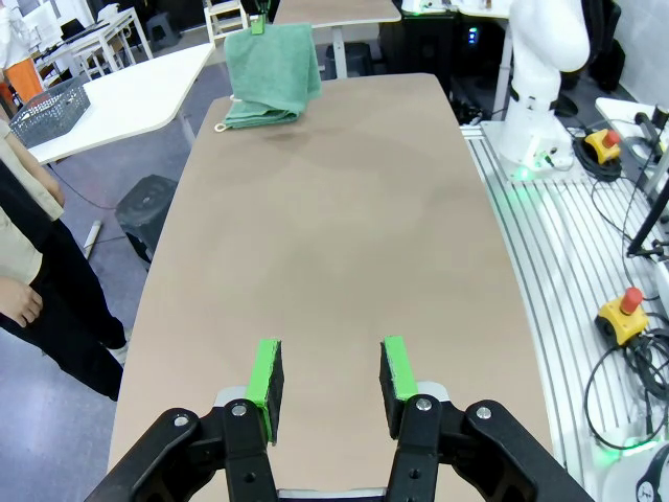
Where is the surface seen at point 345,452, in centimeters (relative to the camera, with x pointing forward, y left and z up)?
(41.0, -1.7, -22.7)

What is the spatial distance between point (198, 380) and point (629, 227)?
3.098 feet

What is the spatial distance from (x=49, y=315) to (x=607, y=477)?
47.86 inches

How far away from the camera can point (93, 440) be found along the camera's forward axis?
123.5cm

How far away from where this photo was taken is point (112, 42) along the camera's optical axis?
2.489m

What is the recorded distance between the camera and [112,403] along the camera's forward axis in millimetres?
1329

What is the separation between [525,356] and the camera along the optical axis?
0.446 metres

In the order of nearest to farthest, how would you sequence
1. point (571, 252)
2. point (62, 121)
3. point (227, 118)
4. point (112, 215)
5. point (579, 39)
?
point (579, 39) < point (571, 252) < point (227, 118) < point (62, 121) < point (112, 215)

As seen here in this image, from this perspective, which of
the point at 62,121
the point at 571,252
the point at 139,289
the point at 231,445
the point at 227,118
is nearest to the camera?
the point at 231,445

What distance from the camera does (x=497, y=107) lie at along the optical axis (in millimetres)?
1953

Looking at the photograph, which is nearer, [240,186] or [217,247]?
[217,247]

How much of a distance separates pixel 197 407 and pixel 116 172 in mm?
2424

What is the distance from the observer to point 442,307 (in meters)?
0.505

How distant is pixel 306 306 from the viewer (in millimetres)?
534

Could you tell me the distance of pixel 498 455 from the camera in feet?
0.279

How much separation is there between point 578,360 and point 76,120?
1.564 m

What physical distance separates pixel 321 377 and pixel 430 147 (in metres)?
0.482

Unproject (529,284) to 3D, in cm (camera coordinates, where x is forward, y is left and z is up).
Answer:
(65.4, -37.7, -4.7)

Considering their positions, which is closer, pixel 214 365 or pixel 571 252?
pixel 214 365

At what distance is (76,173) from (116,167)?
45.0 centimetres

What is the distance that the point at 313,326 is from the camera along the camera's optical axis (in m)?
0.514

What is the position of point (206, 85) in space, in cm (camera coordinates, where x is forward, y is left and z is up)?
(273.3, 100.8, 141.5)

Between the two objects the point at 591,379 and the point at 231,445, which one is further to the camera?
the point at 591,379
